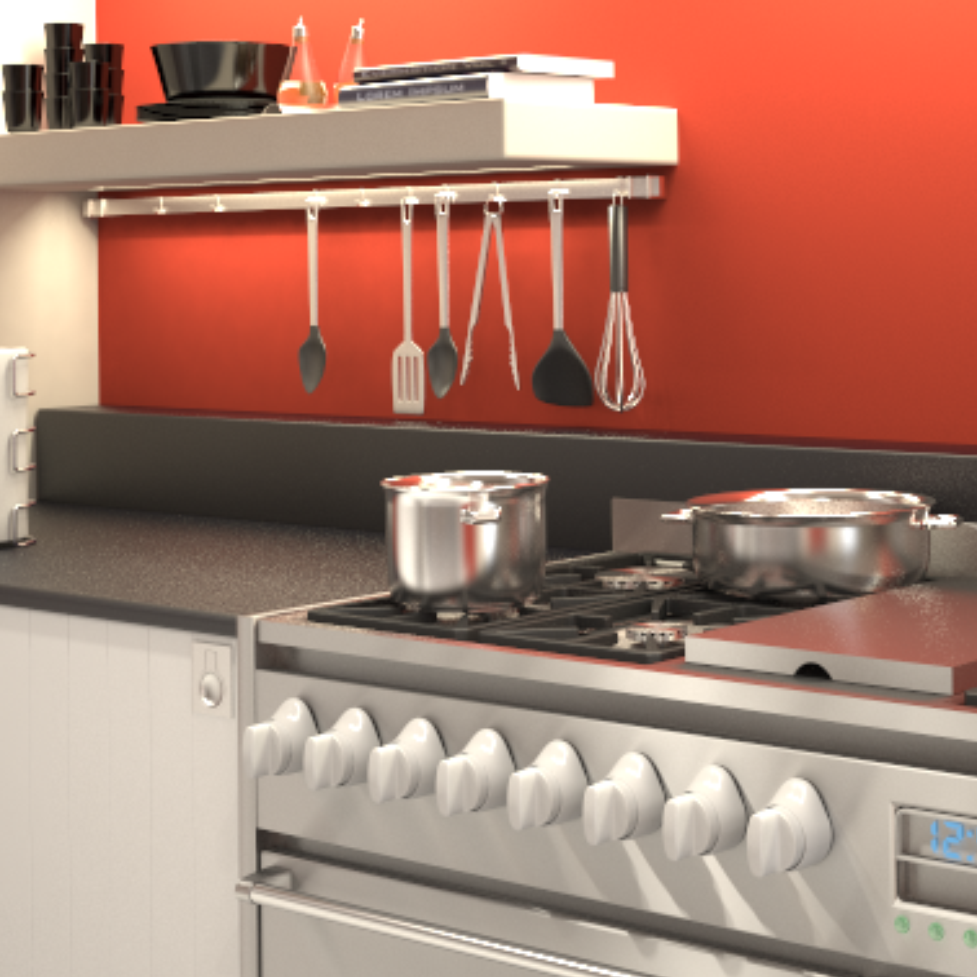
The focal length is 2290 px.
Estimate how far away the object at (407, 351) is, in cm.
371.6
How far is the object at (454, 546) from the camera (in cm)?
274.3
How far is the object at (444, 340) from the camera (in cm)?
360.1
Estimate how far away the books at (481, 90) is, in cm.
334.5
